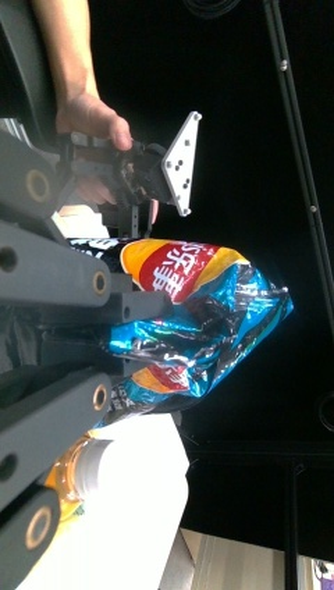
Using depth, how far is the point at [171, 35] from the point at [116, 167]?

114.8 cm

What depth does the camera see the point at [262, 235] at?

120.6 cm

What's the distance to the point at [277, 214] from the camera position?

116.2 cm

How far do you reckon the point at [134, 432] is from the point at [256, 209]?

98.6 cm

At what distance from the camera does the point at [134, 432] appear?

45.9 cm

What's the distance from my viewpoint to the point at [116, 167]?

28.6 cm

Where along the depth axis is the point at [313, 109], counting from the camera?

102.9 cm

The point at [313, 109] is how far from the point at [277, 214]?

36.4 cm

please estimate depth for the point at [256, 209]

118.0 cm

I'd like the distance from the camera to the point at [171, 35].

108.8 cm

